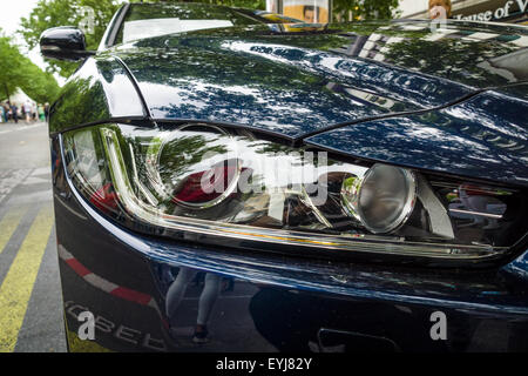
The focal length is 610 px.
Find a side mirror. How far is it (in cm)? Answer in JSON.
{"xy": [63, 44], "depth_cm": 251.2}
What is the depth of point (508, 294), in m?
1.216
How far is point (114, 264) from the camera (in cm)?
129.7
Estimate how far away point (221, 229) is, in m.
1.301
